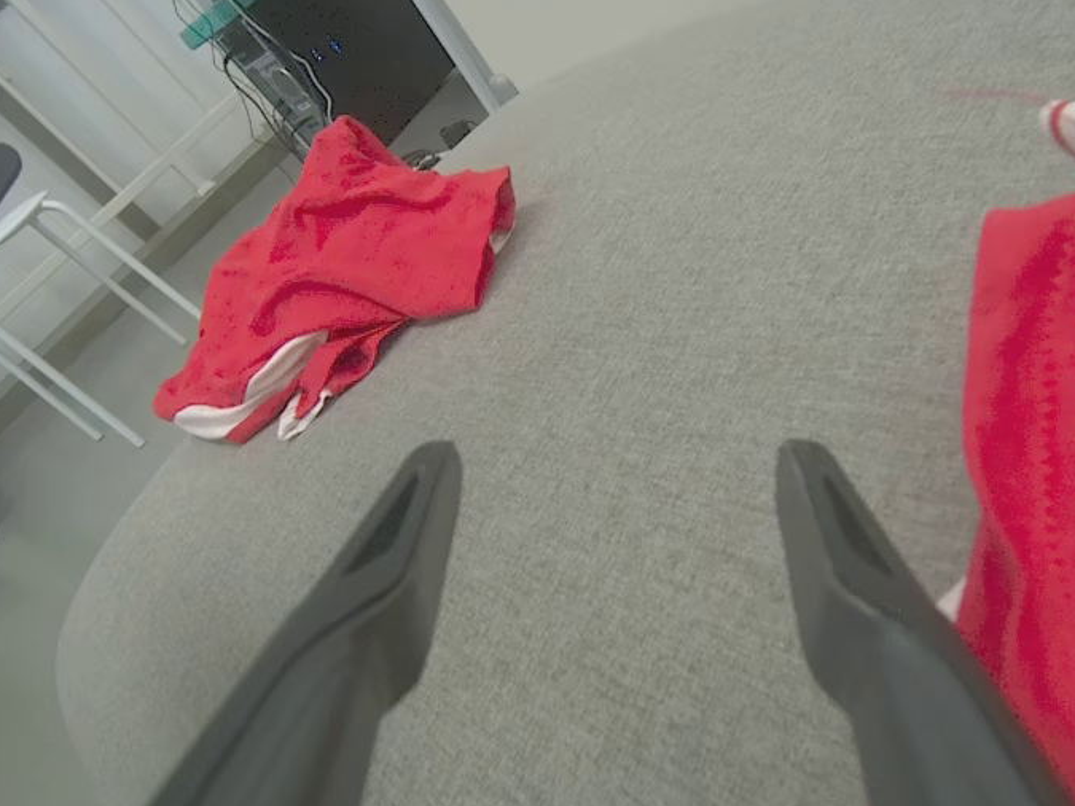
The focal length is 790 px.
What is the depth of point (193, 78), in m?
2.59
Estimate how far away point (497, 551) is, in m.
0.21
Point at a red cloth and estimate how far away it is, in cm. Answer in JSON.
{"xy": [367, 258], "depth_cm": 33.7}
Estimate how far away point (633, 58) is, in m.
0.46
